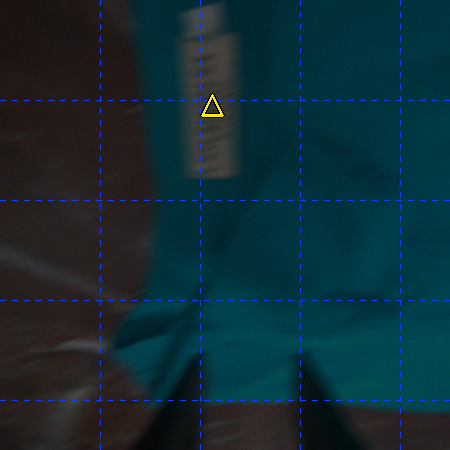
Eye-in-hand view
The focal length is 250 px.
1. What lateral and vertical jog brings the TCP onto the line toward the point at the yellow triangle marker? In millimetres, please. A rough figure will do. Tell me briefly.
Translate 10 mm to the left and 83 mm up.
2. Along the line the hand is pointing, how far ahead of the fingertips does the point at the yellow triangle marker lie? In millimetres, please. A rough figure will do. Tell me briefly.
Approximately 26 mm.
